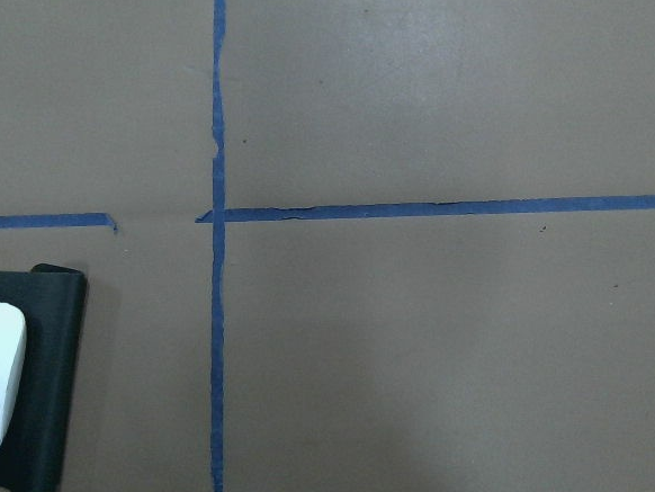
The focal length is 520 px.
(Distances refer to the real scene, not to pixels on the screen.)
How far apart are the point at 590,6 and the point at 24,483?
0.55 metres

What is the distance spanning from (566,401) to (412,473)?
0.401 ft

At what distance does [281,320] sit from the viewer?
39.2 centimetres

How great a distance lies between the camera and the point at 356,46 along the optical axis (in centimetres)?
39.8

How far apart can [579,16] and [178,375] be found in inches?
15.89

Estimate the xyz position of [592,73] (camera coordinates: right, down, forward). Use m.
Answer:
(0.196, -0.127, 0.379)

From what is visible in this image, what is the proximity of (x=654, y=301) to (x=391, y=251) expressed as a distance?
0.19 meters

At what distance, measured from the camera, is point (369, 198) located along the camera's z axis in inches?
15.37

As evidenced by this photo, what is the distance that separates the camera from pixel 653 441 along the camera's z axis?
36.1 centimetres

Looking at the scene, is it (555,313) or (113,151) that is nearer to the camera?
(555,313)

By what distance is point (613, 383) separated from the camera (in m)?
0.37

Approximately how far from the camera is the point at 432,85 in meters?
0.39

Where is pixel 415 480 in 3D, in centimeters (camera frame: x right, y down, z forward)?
(6.4, 17.0, 37.5)

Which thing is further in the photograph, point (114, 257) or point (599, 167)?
point (114, 257)

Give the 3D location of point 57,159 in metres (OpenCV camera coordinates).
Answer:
(-0.214, -0.069, 0.418)

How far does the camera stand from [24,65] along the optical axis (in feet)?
1.40

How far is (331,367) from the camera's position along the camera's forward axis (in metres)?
0.39

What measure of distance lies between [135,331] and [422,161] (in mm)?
254

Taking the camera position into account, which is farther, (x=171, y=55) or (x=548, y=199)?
(x=171, y=55)

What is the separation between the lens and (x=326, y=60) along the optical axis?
400 mm

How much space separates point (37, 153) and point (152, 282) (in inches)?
5.54
